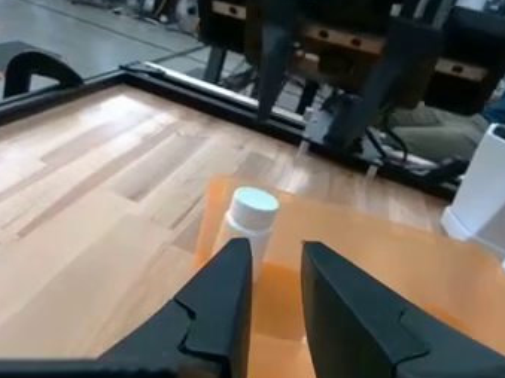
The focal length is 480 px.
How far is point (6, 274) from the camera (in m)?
0.32
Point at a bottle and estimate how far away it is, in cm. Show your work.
Position in the image: (252, 210)
Edges: (223, 225), (269, 238)
Span in pixels = √((269 − 223)² + (238 − 225)²) = 48 px
Actual span ≈ 3.7 cm
Depth = focal length × actual span / span in pixels = 480 × 3.7 / 48 = 37.0 cm
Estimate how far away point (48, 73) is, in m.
0.65
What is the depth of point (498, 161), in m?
0.54
